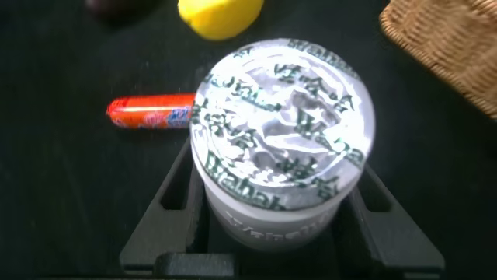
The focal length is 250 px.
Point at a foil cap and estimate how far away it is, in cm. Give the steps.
Pixel: (282, 125)
Opposite edges: (190, 124), (374, 124)
Span in pixels = 374 − 190 = 184 px
Physical span ≈ 5.0 cm
Distance = focal length × physical span / span in pixels = 250 × 5.0 / 184 = 6.8 cm
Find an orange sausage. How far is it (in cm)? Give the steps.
Pixel: (159, 111)
Opposite edges: (150, 96), (150, 127)
Span in pixels = 127 − 96 = 31 px
Physical span ≈ 2.8 cm
Distance = focal length × physical span / span in pixels = 250 × 2.8 / 31 = 22.6 cm
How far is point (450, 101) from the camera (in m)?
0.199
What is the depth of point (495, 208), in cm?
17.1
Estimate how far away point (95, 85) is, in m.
0.273
